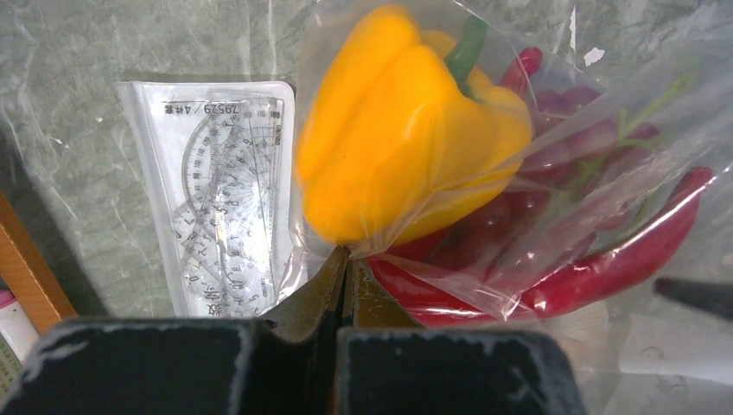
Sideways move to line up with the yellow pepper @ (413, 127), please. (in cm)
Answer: 1.9cm right
